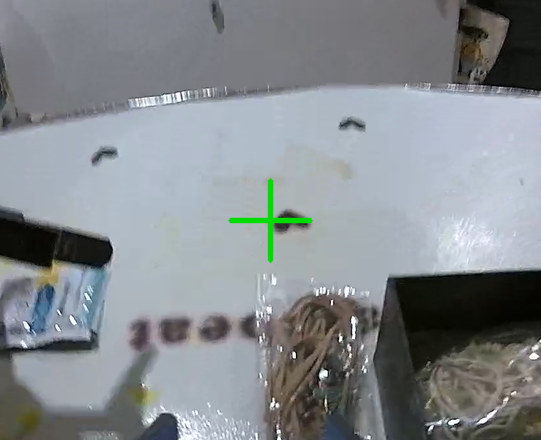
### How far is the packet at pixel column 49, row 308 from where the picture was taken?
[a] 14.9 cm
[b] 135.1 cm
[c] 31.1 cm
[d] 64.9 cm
c

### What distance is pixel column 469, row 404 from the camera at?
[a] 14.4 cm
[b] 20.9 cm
b

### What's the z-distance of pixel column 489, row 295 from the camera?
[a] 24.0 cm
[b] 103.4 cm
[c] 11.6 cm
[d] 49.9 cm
a

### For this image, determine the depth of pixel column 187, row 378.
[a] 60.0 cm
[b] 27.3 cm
b

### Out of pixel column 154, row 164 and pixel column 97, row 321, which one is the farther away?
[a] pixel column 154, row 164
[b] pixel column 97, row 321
a

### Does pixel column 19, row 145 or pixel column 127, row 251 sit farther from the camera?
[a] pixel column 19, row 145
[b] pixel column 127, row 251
a

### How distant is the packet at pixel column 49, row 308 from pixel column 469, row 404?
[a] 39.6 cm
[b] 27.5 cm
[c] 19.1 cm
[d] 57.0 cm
b

